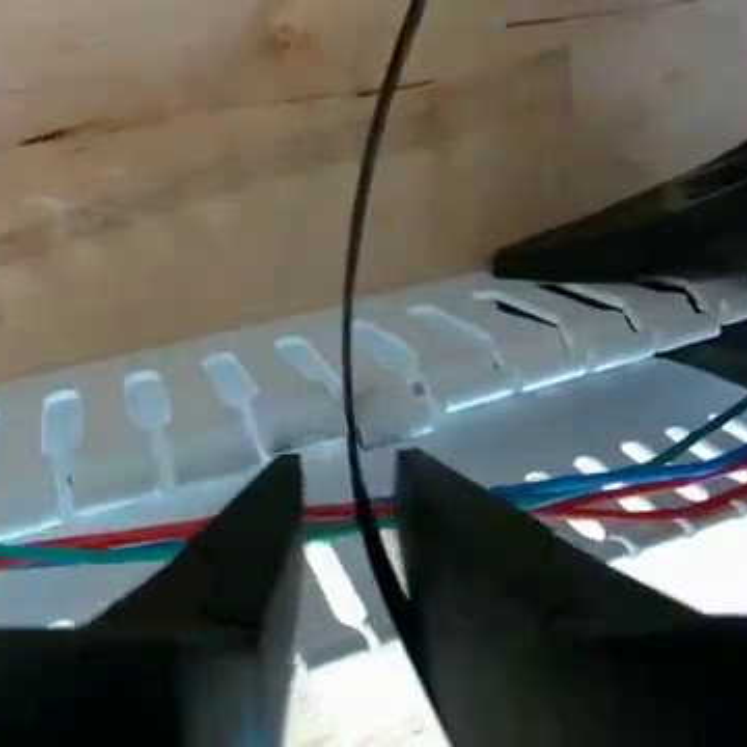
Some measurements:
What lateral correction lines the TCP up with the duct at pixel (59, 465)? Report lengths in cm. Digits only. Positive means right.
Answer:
-5.0
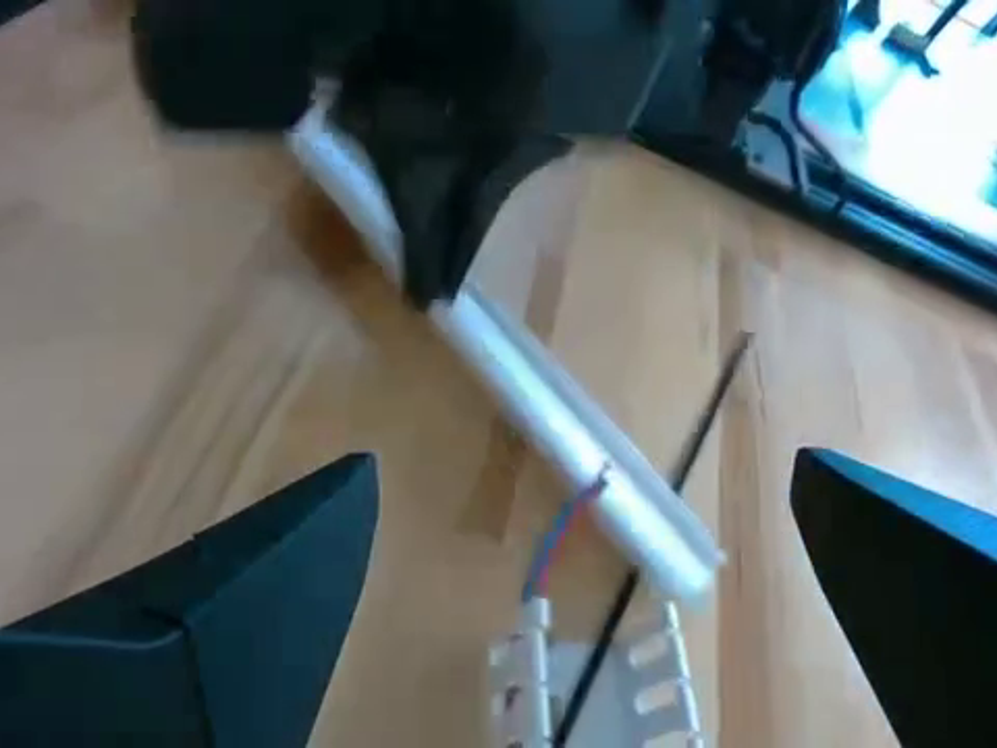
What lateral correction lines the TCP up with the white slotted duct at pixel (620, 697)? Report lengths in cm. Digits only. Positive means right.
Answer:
+1.6
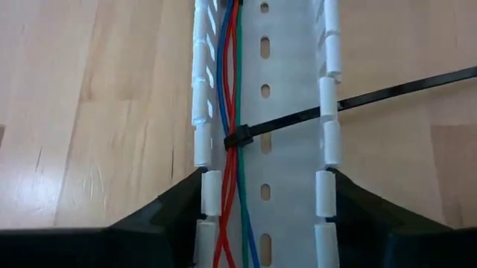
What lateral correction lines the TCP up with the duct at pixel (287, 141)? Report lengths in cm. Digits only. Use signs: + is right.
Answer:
+1.2
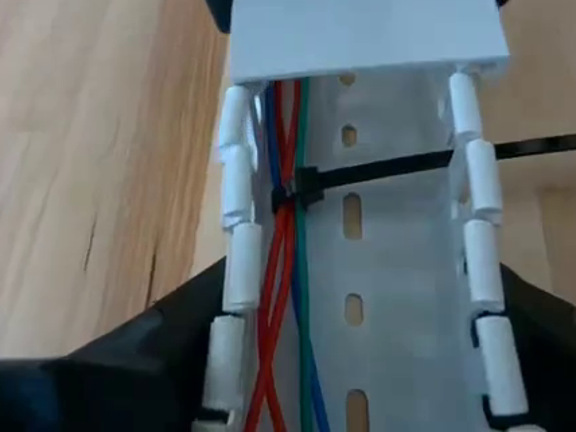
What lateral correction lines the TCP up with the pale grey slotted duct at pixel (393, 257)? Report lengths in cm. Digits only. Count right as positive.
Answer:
+1.2
